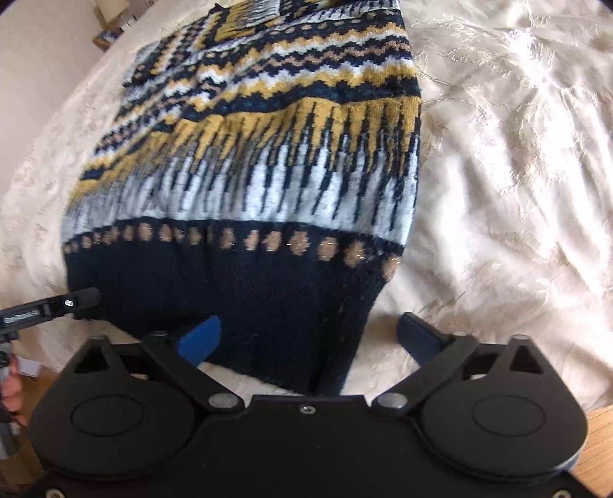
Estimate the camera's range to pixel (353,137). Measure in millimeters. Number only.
147
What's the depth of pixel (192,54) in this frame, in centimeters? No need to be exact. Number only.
28
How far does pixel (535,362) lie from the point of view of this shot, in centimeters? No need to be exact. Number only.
6
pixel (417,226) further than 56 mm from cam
Yes
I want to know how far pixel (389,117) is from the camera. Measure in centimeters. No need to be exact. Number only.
14
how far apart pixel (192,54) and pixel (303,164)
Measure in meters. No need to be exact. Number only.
0.28
